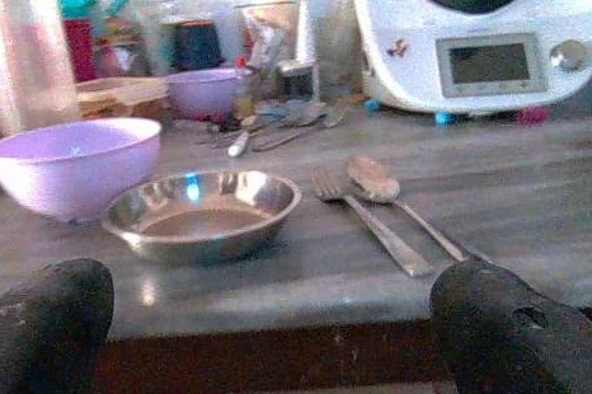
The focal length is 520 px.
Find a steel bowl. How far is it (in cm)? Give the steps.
Position in the image: (201, 214)
Opposite edges: (102, 224), (292, 211)
Span in the image = √((292 − 102)² + (224 − 211)²) = 190 px
Physical span ≈ 13.1 cm
Distance = focal length × physical span ÷ span in the image = 520 × 13.1 ÷ 190 = 35.9 cm
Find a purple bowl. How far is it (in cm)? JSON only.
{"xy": [70, 164], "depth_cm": 38.1}
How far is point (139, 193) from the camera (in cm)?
39.8
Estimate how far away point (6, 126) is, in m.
0.57
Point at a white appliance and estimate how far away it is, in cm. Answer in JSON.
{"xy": [487, 31], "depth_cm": 62.4}
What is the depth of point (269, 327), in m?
0.30
